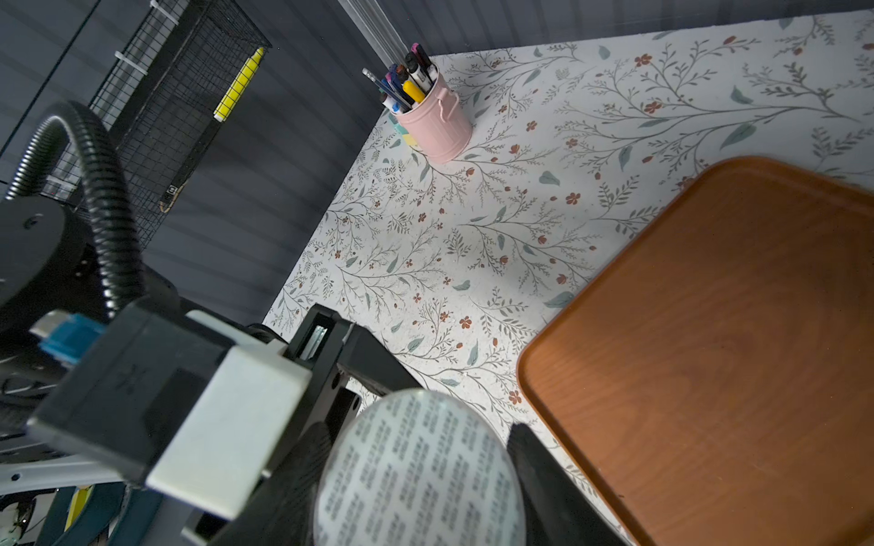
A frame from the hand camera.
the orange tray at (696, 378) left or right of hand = right
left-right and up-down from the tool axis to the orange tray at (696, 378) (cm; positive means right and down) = (23.2, 10.7)
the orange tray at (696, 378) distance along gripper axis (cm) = 13.3
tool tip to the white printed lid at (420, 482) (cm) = 2.5
